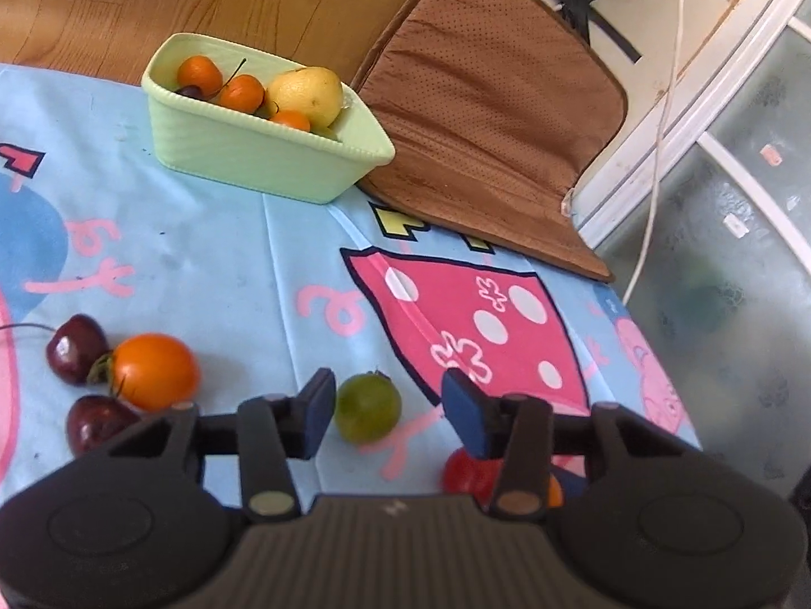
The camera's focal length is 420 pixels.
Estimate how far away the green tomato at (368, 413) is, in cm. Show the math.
Actual size ≈ 2.9 cm
Edges: (360, 374), (375, 443)
Size in pixels = √((375 - 360)² + (443 - 374)²) = 71 px
Distance from the camera = focal length × actual size / size in pixels = 420 × 2.9 / 71 = 17.2 cm
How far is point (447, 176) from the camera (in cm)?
40.9
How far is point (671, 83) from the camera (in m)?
0.315
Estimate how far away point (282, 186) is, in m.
0.253
